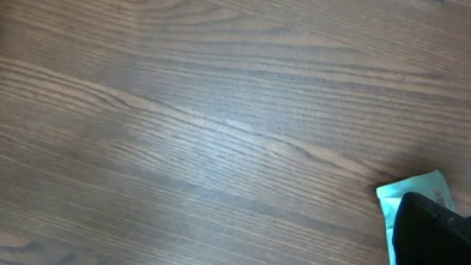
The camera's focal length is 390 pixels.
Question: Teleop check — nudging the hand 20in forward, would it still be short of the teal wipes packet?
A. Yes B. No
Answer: B

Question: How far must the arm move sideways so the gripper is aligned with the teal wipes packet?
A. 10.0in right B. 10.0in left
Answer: A

